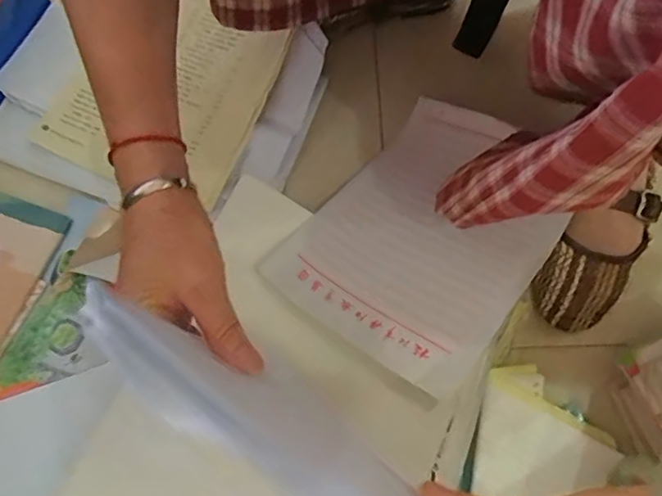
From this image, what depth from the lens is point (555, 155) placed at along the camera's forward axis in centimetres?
25.0

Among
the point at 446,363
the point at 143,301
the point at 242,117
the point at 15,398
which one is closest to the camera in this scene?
the point at 143,301

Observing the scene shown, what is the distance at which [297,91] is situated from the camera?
54.5 cm

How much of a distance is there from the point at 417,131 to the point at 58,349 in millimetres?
393

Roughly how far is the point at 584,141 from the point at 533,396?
289mm

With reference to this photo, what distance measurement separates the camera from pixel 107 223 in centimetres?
51.1

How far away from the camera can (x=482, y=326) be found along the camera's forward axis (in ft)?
1.391

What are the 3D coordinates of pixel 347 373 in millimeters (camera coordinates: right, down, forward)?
(14, 107, 462)

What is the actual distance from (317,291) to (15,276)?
0.905 ft

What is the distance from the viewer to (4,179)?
20.79 inches

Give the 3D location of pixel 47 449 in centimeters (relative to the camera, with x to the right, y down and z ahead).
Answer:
(-22.5, 16.1, 43.3)

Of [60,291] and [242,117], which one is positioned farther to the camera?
[242,117]

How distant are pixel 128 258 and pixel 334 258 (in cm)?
22.3

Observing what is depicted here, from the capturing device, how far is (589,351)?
490 millimetres

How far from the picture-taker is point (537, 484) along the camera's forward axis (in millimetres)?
437

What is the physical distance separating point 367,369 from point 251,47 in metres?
0.348

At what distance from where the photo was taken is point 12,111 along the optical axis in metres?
0.556

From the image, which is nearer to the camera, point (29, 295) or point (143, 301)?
point (143, 301)

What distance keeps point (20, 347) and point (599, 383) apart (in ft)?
1.666

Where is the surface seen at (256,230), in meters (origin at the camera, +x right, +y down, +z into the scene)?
(-0.066, -0.016, 0.482)

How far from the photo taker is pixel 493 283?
17.61 inches

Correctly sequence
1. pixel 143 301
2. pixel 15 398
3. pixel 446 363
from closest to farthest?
pixel 143 301 → pixel 446 363 → pixel 15 398

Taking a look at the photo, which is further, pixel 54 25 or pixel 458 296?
pixel 54 25
